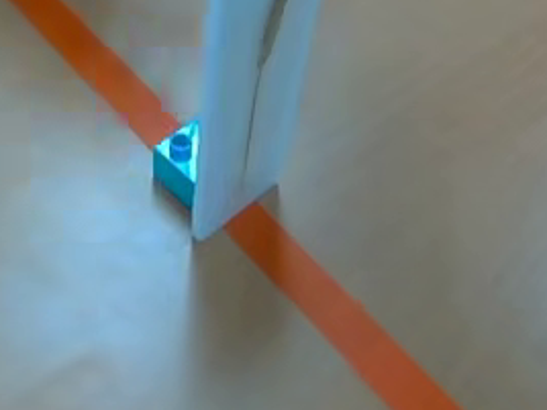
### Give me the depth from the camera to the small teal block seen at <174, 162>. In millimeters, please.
306

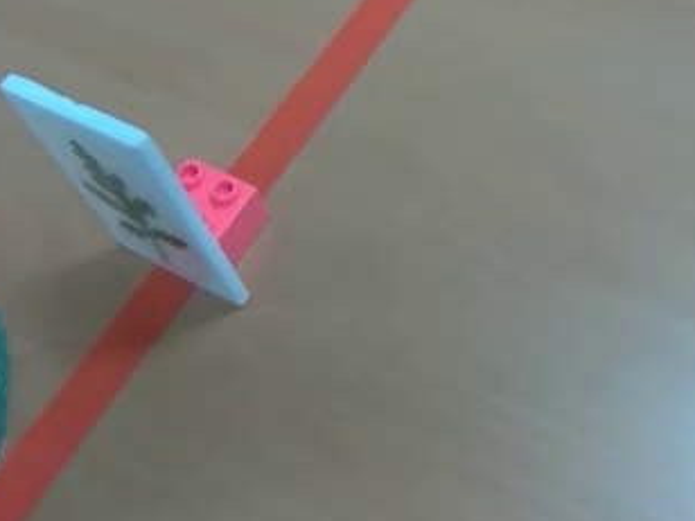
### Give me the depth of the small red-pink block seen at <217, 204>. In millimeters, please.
323

